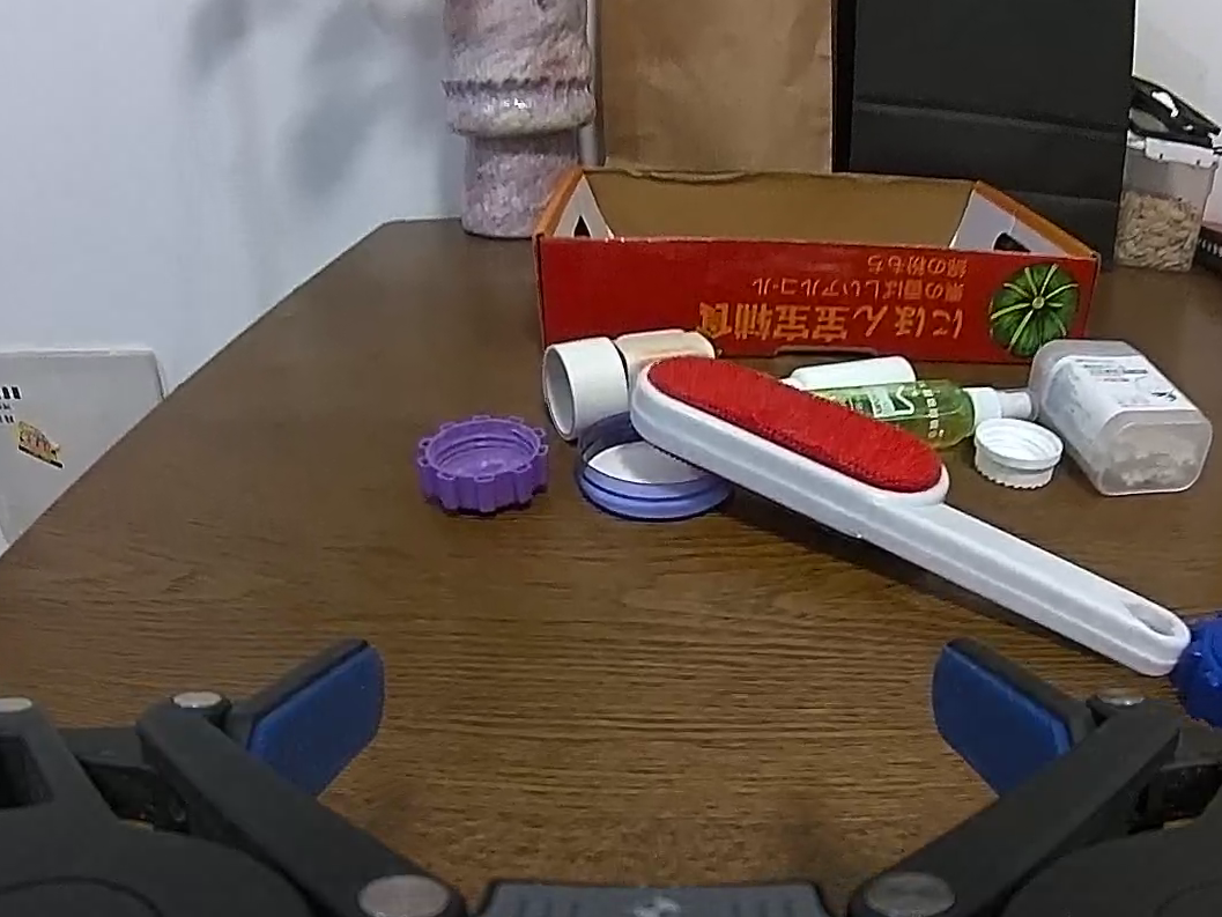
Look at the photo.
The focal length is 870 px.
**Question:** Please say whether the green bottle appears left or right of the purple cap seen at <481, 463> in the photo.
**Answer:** right

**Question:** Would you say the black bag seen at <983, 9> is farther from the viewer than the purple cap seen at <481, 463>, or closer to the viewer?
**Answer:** farther

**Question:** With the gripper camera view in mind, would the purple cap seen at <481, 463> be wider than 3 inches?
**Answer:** no

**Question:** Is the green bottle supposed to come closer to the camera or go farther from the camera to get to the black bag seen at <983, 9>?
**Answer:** farther

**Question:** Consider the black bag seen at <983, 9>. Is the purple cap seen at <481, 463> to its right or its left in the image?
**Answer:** left

